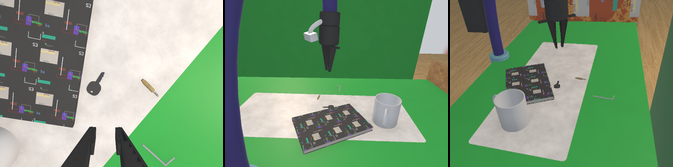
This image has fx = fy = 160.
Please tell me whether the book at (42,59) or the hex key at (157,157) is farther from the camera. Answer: hex key
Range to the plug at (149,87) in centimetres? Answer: 27.1
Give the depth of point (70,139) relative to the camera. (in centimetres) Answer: 29.4
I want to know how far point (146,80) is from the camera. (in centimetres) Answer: 27.7
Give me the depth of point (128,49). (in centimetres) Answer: 26.5
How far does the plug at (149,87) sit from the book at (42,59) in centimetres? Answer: 18.0
